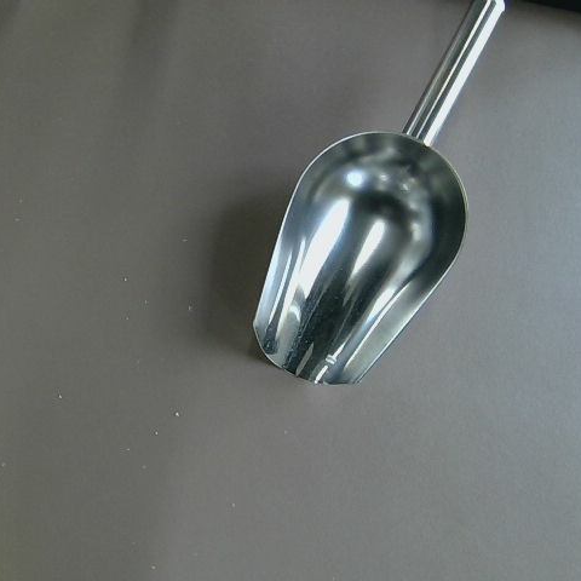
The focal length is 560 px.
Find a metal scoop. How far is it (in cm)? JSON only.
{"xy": [373, 226], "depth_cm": 32.8}
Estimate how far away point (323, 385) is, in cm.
33.3
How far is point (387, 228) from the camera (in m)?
0.326
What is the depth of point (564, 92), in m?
0.362
